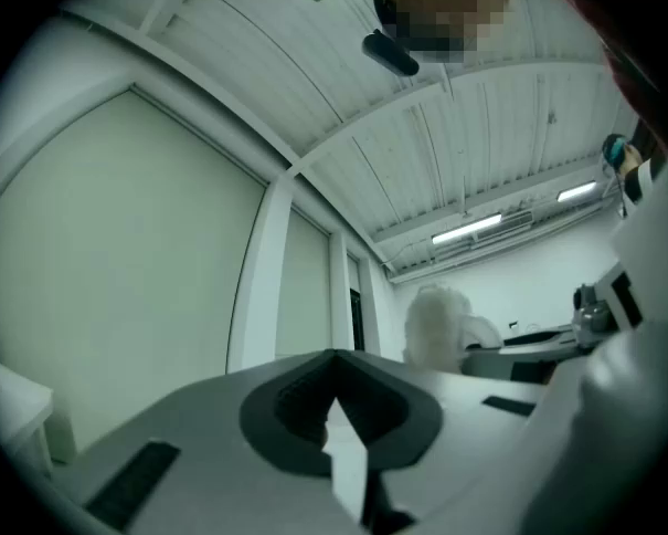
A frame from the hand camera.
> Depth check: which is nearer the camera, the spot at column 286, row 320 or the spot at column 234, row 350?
the spot at column 234, row 350
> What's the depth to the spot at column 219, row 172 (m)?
1.01 m
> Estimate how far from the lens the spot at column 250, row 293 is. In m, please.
0.90 m
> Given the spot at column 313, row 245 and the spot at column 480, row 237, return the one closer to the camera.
the spot at column 313, row 245
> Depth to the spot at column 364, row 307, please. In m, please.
2.28 m
